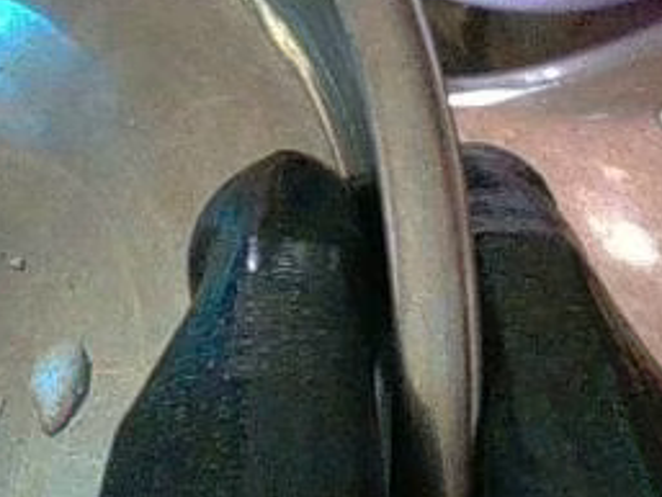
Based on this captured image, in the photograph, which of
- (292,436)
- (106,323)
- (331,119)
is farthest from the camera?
(106,323)

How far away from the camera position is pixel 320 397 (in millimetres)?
62

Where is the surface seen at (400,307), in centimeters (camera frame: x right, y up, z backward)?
(0.4, -0.4, -6.9)

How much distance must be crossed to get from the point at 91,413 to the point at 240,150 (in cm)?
3.7

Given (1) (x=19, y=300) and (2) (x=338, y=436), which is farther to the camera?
(1) (x=19, y=300)

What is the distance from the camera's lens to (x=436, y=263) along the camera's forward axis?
2.68 inches

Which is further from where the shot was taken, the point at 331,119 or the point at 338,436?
the point at 331,119

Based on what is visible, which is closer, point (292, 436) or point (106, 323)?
point (292, 436)

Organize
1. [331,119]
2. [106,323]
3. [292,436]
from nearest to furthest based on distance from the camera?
[292,436] < [331,119] < [106,323]

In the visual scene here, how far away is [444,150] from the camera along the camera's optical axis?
0.070 m

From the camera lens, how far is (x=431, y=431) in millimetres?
67

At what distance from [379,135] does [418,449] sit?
0.069 ft

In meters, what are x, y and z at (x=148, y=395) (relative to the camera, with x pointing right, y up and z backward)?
(-0.012, -0.009, -0.067)

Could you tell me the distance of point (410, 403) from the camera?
68 mm

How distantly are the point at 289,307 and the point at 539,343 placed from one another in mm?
16

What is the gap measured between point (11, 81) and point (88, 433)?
2.17 inches

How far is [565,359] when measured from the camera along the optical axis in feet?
0.211

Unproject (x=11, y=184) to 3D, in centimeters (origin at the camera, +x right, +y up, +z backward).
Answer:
(-4.6, 0.9, -14.7)

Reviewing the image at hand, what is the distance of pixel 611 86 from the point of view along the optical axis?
0.187 metres

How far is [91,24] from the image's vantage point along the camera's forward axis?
0.139 metres

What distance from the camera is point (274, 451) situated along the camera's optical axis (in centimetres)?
6.0

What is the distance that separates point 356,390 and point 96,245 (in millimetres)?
77
